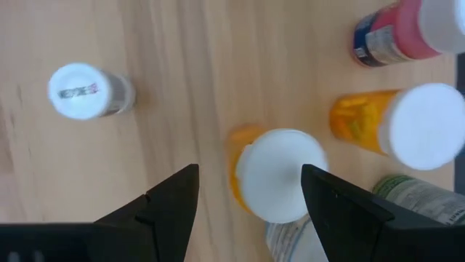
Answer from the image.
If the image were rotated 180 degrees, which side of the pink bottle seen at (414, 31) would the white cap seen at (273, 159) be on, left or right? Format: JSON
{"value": "right"}
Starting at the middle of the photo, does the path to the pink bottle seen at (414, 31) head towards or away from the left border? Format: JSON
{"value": "away from"}
